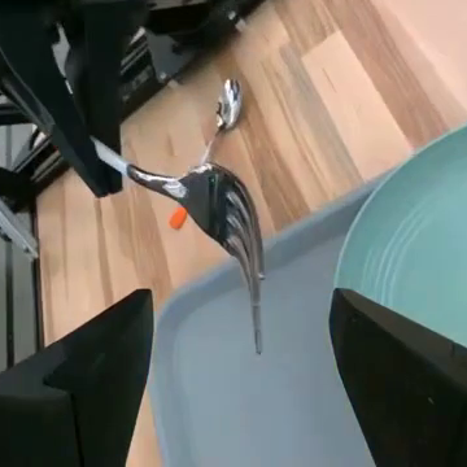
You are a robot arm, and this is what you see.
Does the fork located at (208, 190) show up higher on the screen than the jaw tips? Yes.
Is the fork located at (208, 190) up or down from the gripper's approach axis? Up.
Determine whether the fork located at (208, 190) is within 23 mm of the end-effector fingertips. No.
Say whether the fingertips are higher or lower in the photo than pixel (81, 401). Higher.
